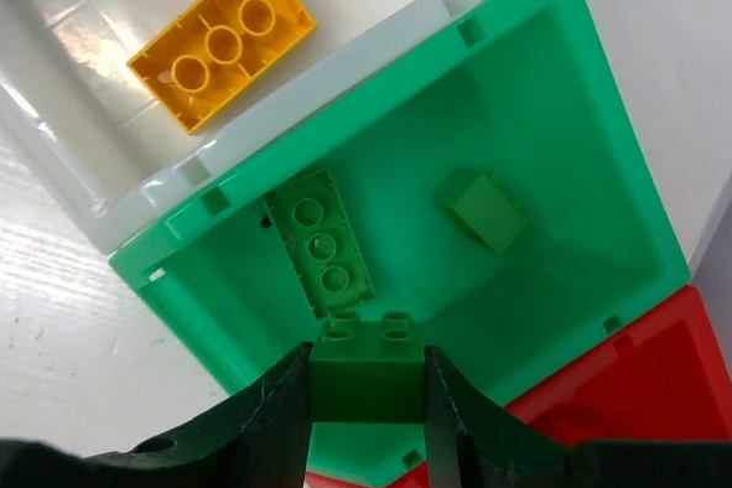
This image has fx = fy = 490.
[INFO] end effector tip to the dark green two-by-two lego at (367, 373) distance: 0.5 in.
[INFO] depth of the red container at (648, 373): 9.5 in.
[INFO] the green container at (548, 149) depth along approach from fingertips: 3.4 in.
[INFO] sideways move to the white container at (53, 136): 4.1 in left.
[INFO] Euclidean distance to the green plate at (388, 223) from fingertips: 3.7 in.
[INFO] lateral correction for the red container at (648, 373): Right.
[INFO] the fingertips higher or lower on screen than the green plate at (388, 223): Lower.
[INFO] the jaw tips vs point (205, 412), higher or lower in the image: Higher.
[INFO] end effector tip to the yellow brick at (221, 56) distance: 4.9 in.
